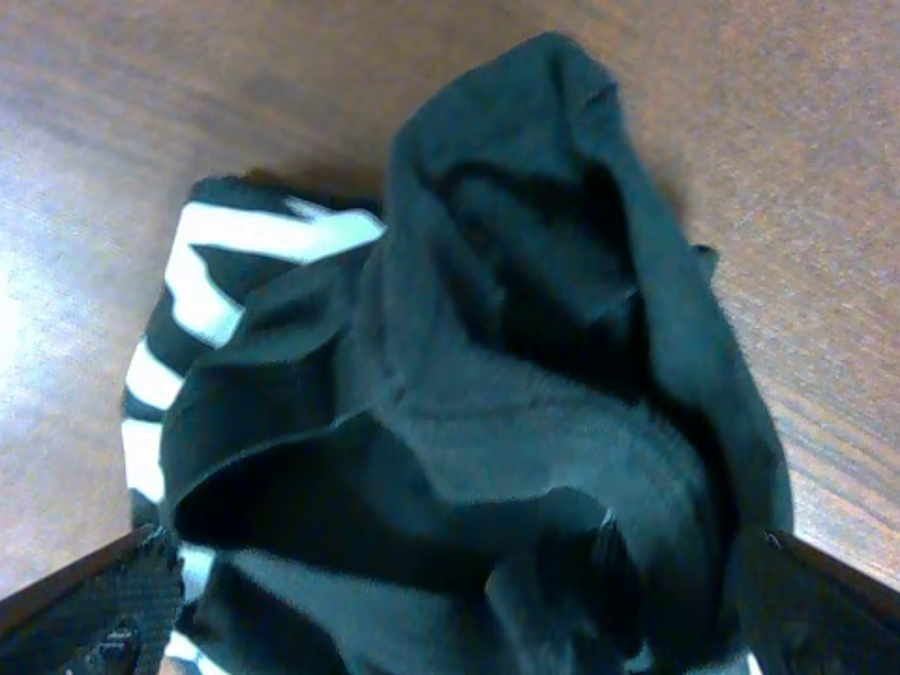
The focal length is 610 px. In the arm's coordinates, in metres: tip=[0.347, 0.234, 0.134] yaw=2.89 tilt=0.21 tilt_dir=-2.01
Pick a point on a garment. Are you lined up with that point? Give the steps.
Garment: pixel (467, 469)
Going straight down, the gripper lands at: (452, 446)
Gap right in the picture ≈ 0.004 m
Gap up in the picture ≈ -0.006 m
Picture right, in the arm's axes = (cos(yaw), sin(yaw)) = (cos(2.89), sin(2.89)) = (-0.969, 0.249)
Picture up, in the arm's axes = (-sin(yaw), cos(yaw)) = (-0.249, -0.969)
Move = gap right × picture right + gap up × picture up = 0.004 × (-0.969, 0.249) + (-0.006) × (-0.249, -0.969) = (-0.002, 0.007) m
Goal = tip + move = (0.347, 0.234) + (-0.002, 0.007) = (0.345, 0.241) m
Distance to move = √((-0.002)² + 0.007²) = 0.007 m
Lined up (within 0.02 m)? 0.007 < 0.02, so yes
